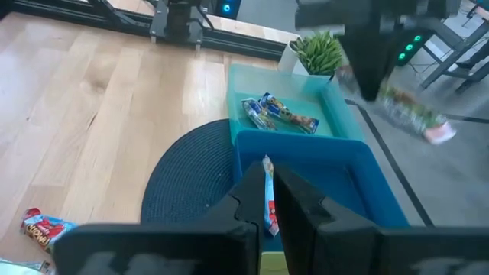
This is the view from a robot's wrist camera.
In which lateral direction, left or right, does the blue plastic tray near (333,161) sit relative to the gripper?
right
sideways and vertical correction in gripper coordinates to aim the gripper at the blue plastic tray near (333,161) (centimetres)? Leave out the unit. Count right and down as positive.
17.1, 16.9
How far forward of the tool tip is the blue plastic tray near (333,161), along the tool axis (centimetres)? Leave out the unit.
35.5
